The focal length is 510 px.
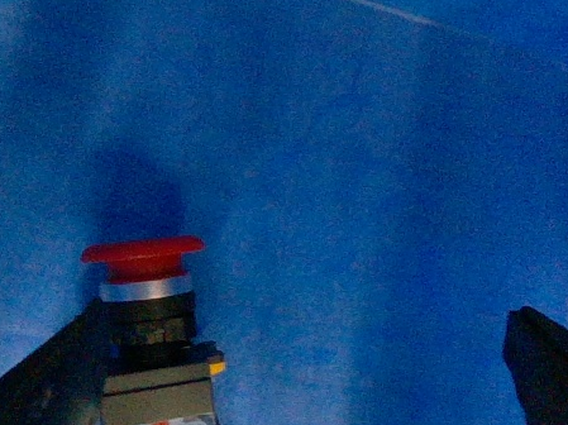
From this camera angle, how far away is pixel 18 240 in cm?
17.1

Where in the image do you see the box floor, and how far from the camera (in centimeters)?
[363, 154], 21.6 centimeters

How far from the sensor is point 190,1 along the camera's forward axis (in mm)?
205

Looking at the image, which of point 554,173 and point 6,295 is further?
point 554,173

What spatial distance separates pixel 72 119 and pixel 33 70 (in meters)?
0.024

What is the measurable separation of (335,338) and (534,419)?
0.109 metres

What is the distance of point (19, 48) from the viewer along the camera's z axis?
0.183m

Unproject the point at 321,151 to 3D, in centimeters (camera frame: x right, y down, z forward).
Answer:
(1.6, -2.6, 21.1)

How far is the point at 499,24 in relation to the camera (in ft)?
0.773

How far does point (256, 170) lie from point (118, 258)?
0.232 feet

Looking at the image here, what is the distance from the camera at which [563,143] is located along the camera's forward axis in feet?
0.807

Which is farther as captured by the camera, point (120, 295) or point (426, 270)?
point (426, 270)

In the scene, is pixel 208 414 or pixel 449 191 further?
pixel 449 191

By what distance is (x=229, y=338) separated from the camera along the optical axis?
0.186 m

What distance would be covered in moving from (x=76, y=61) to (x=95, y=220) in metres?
0.063

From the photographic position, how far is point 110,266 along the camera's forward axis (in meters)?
0.157

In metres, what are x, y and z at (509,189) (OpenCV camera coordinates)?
(0.102, -0.011, 0.233)

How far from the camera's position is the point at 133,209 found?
0.602 feet

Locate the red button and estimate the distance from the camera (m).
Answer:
(151,332), 0.152 m
